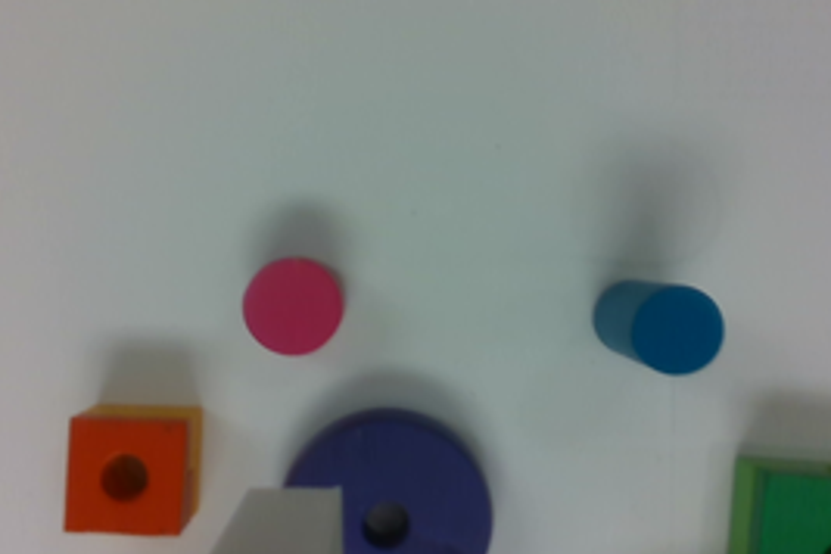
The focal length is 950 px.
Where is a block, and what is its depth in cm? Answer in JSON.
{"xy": [135, 455], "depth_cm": 33.5}
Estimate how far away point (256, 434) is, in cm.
36.2
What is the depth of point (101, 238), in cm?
36.0
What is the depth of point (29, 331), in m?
0.361
